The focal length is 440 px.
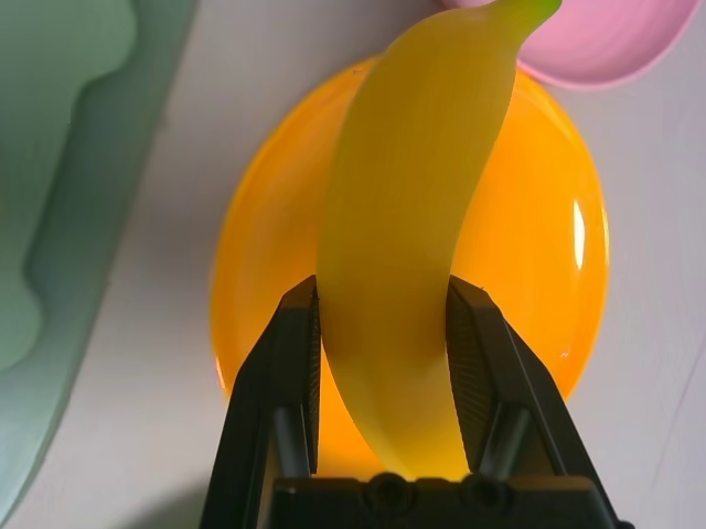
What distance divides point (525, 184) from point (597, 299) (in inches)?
3.11

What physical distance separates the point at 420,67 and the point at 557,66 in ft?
0.451

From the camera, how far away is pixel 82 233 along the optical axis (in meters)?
0.144

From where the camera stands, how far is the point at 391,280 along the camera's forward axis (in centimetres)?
10.5

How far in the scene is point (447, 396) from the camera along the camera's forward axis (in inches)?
4.65

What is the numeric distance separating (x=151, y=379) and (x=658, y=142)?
281mm

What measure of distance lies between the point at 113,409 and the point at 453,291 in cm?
12.9

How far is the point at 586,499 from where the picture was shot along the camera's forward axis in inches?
2.31

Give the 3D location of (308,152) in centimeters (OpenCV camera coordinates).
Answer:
(-1.5, -4.2, 16.5)

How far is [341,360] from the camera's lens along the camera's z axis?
115 mm

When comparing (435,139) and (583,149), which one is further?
(583,149)

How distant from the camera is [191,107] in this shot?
5.89 inches

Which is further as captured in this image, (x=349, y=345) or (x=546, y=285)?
(x=546, y=285)

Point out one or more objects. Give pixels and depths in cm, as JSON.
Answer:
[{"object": "yellow banana", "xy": [414, 219], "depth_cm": 10.2}]

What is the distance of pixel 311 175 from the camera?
6.53 inches

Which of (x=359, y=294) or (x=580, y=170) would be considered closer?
(x=359, y=294)

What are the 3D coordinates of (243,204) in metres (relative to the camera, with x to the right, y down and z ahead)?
(-0.038, -0.022, 0.161)

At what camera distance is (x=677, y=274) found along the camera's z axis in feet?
0.862
